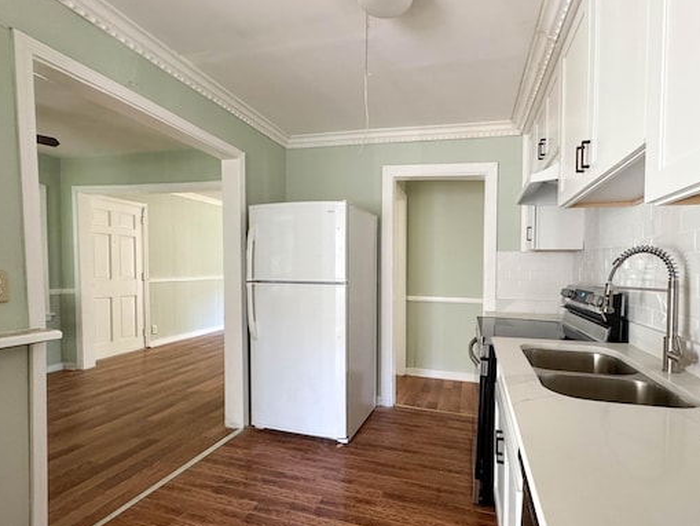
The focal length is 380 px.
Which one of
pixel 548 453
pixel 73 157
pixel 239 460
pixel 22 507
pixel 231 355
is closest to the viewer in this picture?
pixel 548 453

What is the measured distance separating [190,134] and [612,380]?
2444 mm

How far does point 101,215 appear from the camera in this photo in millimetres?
4843

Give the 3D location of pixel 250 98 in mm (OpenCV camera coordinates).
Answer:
(-656, -1101, 2659)

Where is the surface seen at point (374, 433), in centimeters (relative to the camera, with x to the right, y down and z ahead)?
(19, 124, 267)

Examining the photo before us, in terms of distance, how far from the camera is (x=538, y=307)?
2808mm

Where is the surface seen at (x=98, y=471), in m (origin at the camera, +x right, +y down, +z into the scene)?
(-1.46, 1.22, 2.26)

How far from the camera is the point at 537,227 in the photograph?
2.51 meters

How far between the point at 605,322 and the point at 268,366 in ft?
6.89

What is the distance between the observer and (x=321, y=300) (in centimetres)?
252

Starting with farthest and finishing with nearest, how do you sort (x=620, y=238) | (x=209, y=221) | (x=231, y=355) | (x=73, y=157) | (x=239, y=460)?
(x=209, y=221) → (x=73, y=157) → (x=231, y=355) → (x=239, y=460) → (x=620, y=238)

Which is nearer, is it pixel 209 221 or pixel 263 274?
pixel 263 274

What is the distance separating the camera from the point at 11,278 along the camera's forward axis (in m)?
1.47

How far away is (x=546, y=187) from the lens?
200cm

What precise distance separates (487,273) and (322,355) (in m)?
1.45

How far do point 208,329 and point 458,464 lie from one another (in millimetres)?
5471

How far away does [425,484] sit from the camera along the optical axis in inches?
79.5

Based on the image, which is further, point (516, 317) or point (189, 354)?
point (189, 354)

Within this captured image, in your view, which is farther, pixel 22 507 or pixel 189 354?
pixel 189 354

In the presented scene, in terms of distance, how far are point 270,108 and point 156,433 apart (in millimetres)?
2473

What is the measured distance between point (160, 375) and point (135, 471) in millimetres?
2080

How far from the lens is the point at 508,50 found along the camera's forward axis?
1948 mm

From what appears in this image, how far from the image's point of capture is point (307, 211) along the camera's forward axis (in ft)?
8.33
